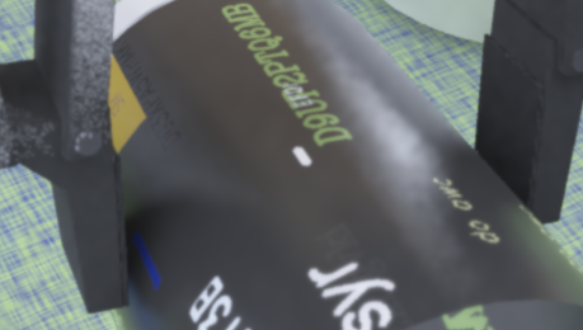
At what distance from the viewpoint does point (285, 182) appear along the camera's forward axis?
0.242 m

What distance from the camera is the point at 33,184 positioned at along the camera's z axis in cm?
48.9

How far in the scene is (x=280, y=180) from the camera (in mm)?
242

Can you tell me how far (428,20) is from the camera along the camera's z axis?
1.783ft

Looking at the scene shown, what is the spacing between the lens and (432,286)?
0.213 m

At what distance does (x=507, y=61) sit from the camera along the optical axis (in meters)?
0.275
